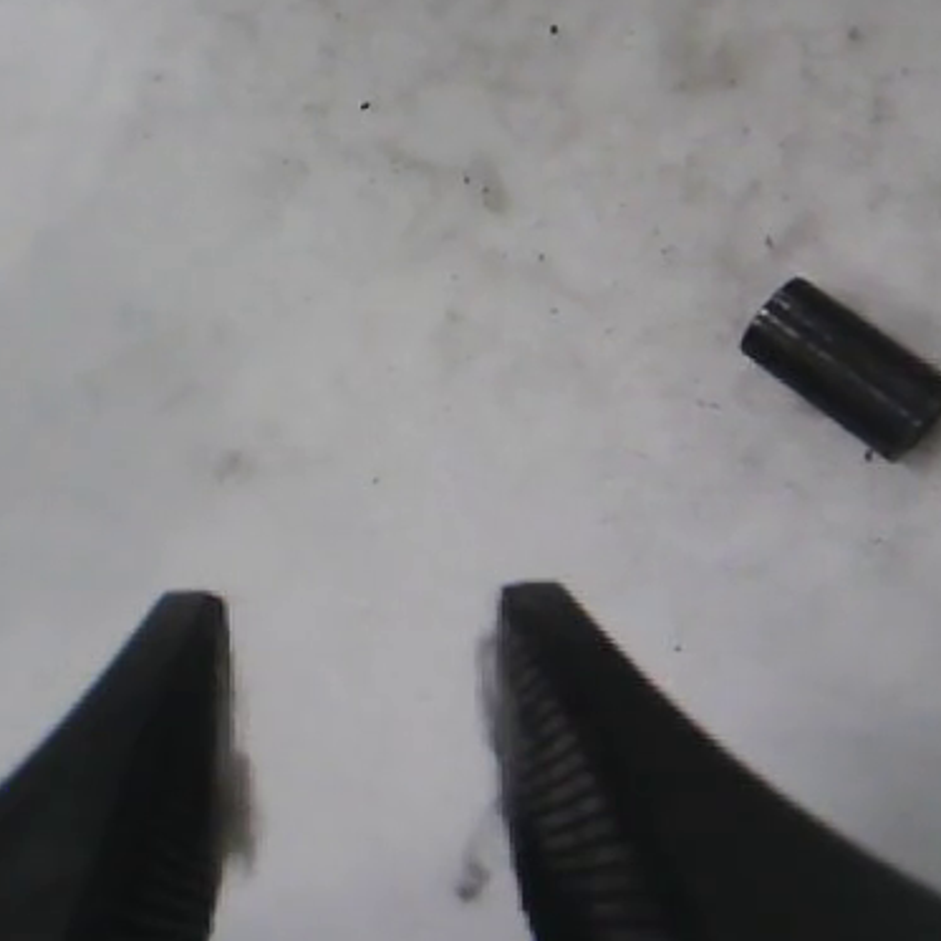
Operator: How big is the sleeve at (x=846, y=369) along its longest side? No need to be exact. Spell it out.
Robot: Four centimetres.
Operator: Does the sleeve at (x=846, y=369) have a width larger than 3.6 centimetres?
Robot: No.
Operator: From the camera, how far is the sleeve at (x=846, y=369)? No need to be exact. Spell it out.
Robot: Twenty-two centimetres.
